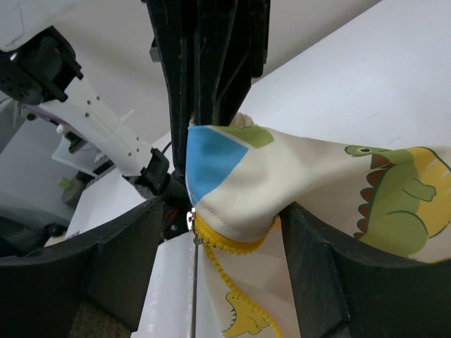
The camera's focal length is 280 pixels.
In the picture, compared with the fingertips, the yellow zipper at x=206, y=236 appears lower.
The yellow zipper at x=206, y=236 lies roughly 2.3 centimeters from the fingertips.
